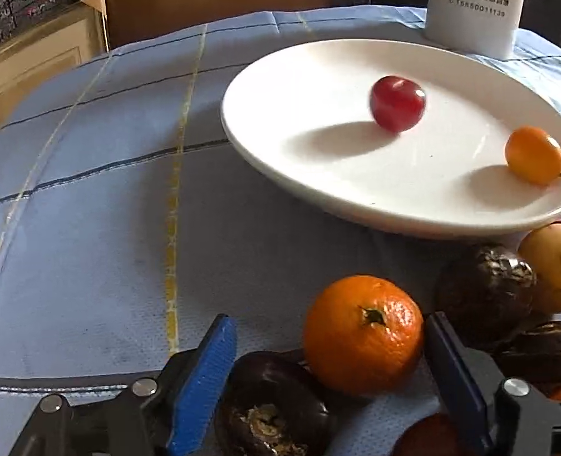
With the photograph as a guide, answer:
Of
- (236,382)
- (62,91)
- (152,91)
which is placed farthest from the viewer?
(62,91)

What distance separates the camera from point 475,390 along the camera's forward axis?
0.066 metres

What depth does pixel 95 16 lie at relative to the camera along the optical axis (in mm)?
807

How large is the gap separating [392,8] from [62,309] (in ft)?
2.219

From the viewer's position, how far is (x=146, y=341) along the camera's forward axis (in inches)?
5.67

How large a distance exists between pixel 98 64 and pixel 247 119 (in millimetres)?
408

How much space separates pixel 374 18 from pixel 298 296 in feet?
1.706

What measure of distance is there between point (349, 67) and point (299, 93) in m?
0.071

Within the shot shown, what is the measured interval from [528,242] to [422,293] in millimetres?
55

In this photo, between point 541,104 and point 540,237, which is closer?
point 540,237

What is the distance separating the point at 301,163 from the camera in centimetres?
20.1

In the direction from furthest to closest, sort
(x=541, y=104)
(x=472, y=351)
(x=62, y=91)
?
(x=62, y=91) > (x=541, y=104) > (x=472, y=351)

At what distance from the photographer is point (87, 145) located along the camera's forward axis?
10.68 inches

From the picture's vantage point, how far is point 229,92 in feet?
0.705

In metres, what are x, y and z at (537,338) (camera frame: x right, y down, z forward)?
(0.090, 0.040, 0.092)

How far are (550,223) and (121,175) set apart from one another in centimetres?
26.7

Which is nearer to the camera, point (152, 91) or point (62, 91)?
point (152, 91)

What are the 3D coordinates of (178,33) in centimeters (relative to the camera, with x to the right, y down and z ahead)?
(-18.2, -32.3, 49.2)

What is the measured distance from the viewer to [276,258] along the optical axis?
0.556 feet

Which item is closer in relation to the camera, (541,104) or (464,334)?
(464,334)

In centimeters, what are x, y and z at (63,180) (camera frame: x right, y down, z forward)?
(-18.0, -3.9, 23.9)

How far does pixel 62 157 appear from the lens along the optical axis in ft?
0.863

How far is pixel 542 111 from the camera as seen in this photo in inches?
8.14
